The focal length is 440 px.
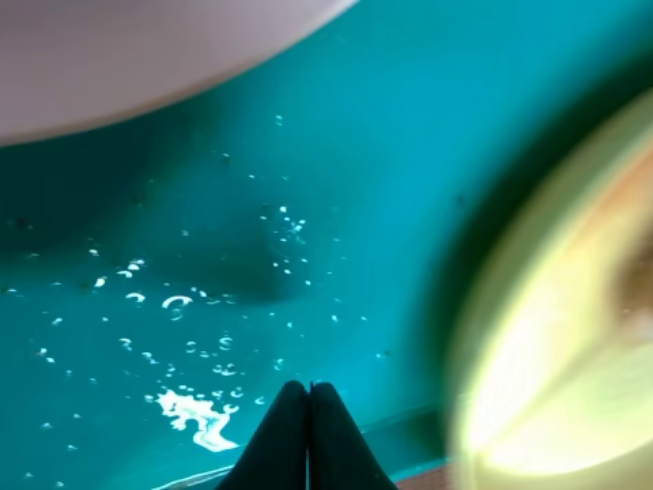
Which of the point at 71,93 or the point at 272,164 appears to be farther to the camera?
the point at 272,164

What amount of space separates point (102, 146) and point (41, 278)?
3.0 centimetres

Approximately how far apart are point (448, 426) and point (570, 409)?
4.4 cm

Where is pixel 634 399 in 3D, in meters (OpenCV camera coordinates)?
(0.111, 0.056, 0.163)

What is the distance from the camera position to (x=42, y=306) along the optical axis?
87mm

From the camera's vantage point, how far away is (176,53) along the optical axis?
6.8 centimetres

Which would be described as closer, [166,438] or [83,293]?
[83,293]

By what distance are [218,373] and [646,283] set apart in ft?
0.421

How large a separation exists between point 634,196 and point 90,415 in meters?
0.150

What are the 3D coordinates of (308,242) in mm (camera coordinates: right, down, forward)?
(-4, 0, 101)

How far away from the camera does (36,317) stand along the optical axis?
87 millimetres

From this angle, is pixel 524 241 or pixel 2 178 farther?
pixel 524 241

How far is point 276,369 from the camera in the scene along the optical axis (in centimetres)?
11.7

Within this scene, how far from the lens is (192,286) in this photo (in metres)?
0.096

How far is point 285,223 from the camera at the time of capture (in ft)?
0.315

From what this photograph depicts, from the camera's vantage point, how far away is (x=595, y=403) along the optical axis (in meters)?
0.156

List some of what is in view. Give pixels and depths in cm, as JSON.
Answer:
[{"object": "wet tray floor", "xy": [75, 272], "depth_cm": 8.5}, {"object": "yellow-green plate", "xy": [606, 313], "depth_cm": 13.7}]

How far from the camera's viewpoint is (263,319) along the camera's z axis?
10.7 centimetres
